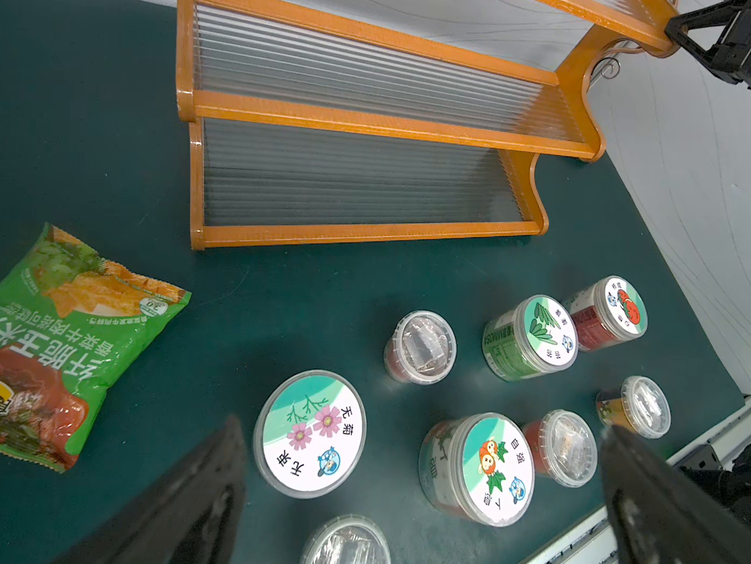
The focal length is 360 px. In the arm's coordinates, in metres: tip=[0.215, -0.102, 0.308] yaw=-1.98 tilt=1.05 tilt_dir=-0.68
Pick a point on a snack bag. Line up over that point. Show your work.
Snack bag: at (17, 377)
Spot straight below the gripper: (300, 457)
Gap right in the image ≈ -0.193 m
Gap up in the image ≈ 0.045 m
Image right, in the arm's axes = (cos(yaw), sin(yaw)) = (cos(-1.98), sin(-1.98)) = (-0.398, -0.917)
Image up, in the arm's axes = (-sin(yaw), cos(yaw)) = (0.917, -0.398)
Move = gap right × image right + gap up × image up = -0.193 × (-0.398, -0.917) + 0.045 × (0.917, -0.398) = (0.118, 0.159) m
New position = tip + move = (0.215, -0.102) + (0.118, 0.159) = (0.333, 0.057) m
Distance to move = √(0.118² + 0.159²) = 0.198 m
Already lined up (within 0.02 m)? 0.198 ≥ 0.02, so no
